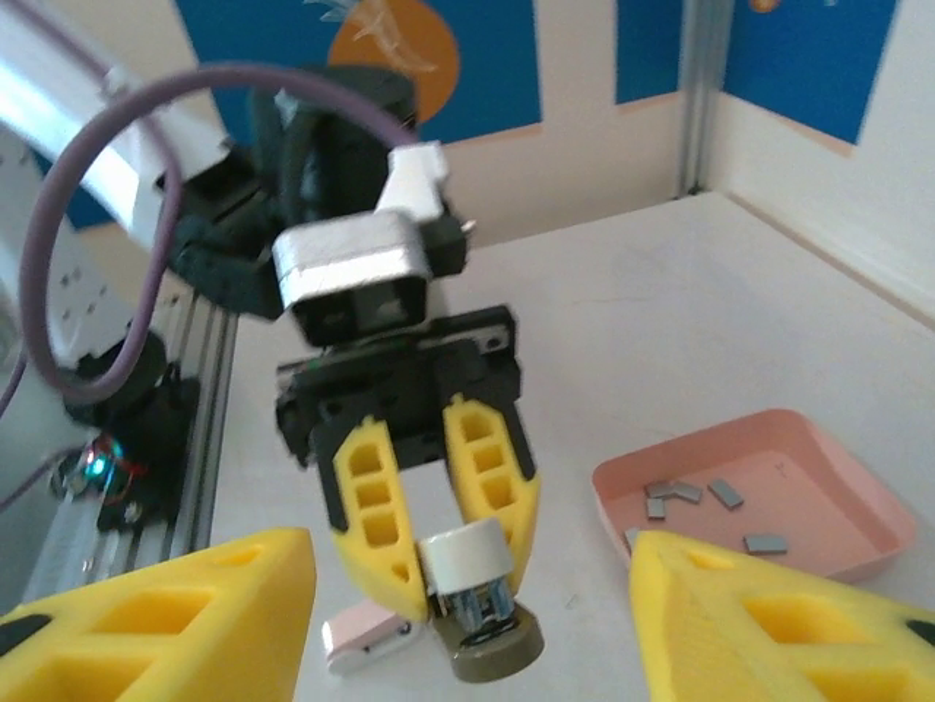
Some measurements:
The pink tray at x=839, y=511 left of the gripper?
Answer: no
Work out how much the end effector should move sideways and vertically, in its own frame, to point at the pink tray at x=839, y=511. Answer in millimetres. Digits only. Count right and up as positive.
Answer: (274, -223)
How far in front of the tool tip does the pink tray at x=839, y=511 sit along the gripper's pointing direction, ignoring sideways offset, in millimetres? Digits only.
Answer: 257
